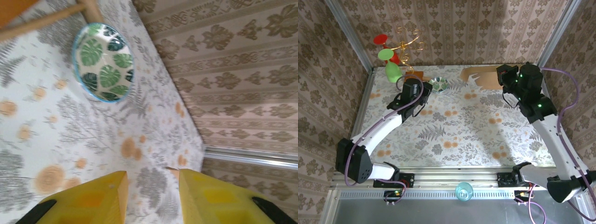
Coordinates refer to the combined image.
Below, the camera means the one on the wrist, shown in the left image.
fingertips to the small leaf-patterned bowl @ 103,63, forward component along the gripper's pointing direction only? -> The small leaf-patterned bowl @ 103,63 lies ahead of the gripper tips, along the gripper axis, by 26.9 cm.
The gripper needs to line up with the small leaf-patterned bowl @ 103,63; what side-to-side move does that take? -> The sideways correction needed to align the end effector with the small leaf-patterned bowl @ 103,63 is 8.9 cm left.
